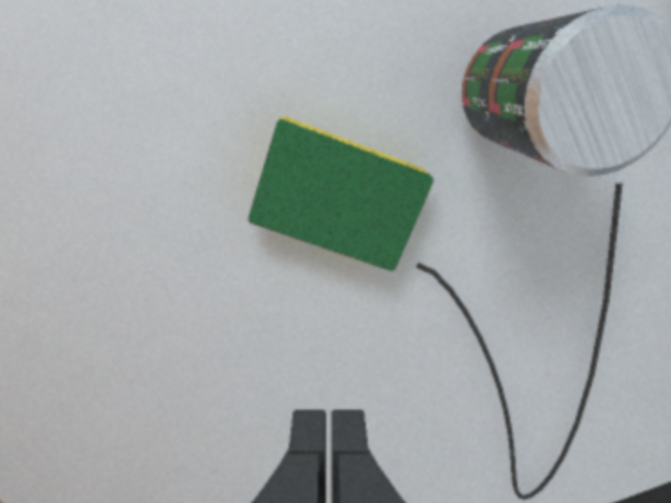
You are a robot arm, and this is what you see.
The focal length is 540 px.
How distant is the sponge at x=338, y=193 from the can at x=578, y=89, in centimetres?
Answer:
14.6
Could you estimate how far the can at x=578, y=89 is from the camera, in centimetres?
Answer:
22.9
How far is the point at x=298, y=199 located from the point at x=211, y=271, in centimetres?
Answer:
9.0
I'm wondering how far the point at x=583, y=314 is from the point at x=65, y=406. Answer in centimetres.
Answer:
40.2
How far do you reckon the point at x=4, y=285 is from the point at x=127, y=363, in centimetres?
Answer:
9.9
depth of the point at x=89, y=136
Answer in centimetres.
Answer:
34.9
